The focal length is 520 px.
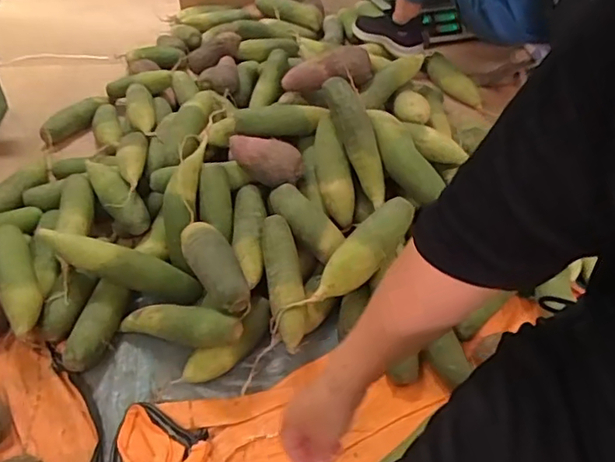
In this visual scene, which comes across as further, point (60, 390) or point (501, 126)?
point (60, 390)

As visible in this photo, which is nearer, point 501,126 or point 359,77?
point 501,126

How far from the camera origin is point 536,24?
1040 millimetres

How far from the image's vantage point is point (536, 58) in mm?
1110

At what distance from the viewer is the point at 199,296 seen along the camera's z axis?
2.779 feet

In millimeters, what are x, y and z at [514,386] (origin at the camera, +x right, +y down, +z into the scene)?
(152, 114, 395)

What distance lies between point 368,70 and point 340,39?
2.187 feet

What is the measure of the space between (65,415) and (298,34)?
46.54 inches

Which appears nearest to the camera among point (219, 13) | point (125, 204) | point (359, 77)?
point (125, 204)

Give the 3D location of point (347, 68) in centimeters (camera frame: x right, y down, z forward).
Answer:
(7.1, -29.5, 94.7)

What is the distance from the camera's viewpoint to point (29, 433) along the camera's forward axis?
0.684m

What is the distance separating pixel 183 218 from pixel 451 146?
18.10 inches

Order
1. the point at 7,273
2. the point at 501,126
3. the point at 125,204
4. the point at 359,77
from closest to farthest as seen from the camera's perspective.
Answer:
1. the point at 501,126
2. the point at 7,273
3. the point at 125,204
4. the point at 359,77

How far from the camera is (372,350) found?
459 millimetres

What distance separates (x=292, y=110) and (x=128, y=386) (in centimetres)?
54.1

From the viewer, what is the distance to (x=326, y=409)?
1.631ft

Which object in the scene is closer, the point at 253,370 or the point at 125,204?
the point at 253,370

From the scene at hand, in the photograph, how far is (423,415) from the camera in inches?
28.66

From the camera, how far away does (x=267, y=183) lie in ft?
2.965

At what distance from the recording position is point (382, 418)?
2.387 feet

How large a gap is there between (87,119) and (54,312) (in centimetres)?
58.4

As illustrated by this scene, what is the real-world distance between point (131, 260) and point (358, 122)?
41.7 centimetres

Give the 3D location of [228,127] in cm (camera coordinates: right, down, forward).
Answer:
(-15.0, -19.7, 98.2)
